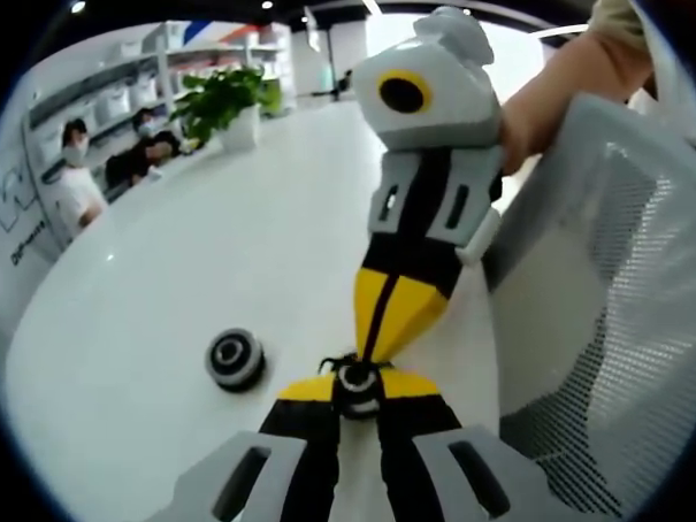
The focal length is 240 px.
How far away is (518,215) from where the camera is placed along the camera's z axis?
182 millimetres

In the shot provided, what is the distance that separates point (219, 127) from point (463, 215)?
74.0 cm

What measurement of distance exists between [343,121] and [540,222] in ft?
2.71

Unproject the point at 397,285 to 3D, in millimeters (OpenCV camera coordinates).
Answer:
(24, 12, 114)

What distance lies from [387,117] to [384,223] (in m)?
0.06

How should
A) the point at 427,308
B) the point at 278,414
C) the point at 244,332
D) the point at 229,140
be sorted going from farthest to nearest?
1. the point at 229,140
2. the point at 244,332
3. the point at 427,308
4. the point at 278,414

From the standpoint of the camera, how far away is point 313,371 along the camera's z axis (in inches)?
5.71

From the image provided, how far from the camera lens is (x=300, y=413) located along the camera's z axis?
0.07m

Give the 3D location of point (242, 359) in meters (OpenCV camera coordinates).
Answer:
(-0.066, 0.061, 0.134)

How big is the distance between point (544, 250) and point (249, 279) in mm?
269

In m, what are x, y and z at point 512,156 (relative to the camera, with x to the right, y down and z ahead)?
(0.116, -0.074, 0.133)

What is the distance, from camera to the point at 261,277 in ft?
0.71

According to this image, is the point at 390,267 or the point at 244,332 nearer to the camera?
the point at 390,267

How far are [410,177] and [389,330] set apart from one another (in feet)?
0.29

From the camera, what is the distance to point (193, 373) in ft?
0.48

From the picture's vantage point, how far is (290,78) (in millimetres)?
3405

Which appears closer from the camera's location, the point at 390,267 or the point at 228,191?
the point at 390,267

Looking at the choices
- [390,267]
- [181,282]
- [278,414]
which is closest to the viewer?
[278,414]

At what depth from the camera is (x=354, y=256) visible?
0.23 metres

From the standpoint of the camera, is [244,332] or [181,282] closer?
[244,332]

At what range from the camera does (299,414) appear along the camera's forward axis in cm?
7.2

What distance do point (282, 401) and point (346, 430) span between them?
6.2cm

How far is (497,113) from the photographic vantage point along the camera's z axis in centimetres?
9.7
